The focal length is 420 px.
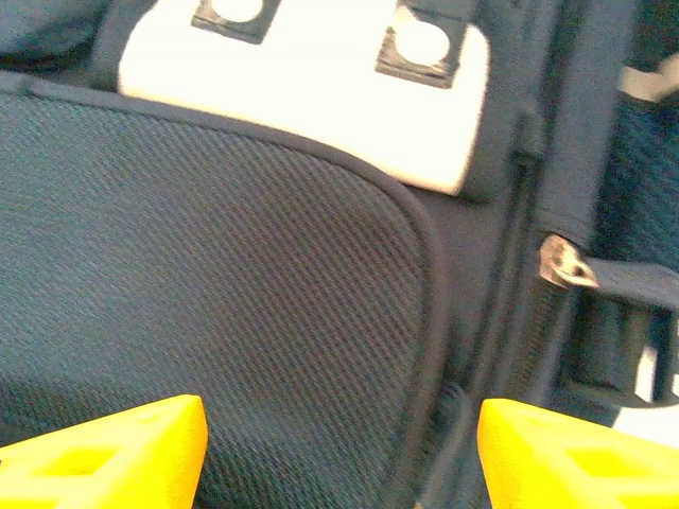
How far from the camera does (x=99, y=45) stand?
13.4 cm

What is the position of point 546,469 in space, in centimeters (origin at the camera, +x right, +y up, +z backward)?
(3.2, -3.4, -6.4)

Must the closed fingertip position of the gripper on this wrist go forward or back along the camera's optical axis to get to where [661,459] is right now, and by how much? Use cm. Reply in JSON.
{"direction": "back", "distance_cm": 2.9}

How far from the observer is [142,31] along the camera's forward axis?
0.133 m

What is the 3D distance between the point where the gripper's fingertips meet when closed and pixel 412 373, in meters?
0.020

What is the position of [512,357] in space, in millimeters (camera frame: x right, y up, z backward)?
(50, -30, -120)

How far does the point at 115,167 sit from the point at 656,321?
0.532 feet

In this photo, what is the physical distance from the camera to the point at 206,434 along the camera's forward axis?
0.093 meters

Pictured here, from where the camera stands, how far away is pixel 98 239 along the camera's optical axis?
0.117 m

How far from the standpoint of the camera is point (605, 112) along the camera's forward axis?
13.1 cm

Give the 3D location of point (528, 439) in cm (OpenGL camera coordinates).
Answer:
(3.2, -3.2, -7.1)

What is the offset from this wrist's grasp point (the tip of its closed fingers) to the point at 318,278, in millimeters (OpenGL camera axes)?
(-7, 29, -14)

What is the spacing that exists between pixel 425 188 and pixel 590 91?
6.3 centimetres

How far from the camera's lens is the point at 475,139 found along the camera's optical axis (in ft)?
0.399

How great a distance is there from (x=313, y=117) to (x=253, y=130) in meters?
0.021

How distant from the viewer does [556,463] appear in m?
0.063

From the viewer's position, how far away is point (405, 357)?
103 mm

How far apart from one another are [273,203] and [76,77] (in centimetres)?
9.2

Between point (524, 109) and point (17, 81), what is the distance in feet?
0.533

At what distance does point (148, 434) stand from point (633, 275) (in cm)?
13.0

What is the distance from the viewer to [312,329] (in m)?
0.107

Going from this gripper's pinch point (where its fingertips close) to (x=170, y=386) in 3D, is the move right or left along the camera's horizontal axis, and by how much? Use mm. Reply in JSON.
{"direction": "left", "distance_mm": 46}
